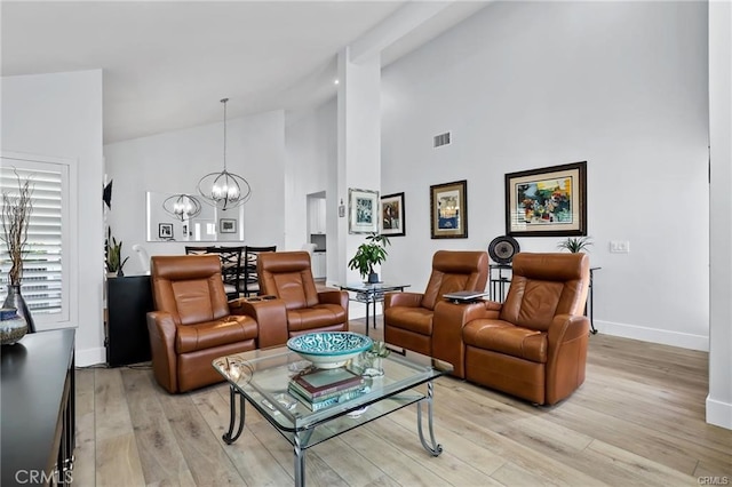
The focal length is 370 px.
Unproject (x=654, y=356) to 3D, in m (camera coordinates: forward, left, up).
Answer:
(3.58, -2.78, -1.08)

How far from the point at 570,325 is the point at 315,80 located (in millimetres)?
5497

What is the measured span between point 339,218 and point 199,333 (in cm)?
299

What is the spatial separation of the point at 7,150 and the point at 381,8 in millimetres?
4037

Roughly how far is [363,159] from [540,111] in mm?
2479

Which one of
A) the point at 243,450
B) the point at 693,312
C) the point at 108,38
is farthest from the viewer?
the point at 693,312

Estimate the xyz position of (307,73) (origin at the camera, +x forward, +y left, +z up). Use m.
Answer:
(5.75, 0.91, 2.62)

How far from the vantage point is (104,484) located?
1771 millimetres

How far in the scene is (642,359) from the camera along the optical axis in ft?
11.5

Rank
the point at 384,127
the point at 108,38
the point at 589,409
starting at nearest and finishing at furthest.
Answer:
the point at 589,409 → the point at 108,38 → the point at 384,127

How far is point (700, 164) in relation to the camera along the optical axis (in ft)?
12.2

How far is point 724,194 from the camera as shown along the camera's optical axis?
2201mm

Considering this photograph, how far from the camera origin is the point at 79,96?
11.1ft

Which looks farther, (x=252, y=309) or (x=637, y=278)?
(x=637, y=278)

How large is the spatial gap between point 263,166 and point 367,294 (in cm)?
452

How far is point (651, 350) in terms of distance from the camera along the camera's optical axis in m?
3.77

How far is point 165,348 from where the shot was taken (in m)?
2.76

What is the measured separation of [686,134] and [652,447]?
332 centimetres

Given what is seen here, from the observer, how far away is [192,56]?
378 cm

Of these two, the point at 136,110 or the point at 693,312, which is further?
the point at 136,110

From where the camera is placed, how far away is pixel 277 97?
6613mm

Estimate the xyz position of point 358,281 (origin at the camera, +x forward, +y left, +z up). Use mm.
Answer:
(5348, 107, -550)

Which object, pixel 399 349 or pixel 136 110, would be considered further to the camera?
pixel 136 110
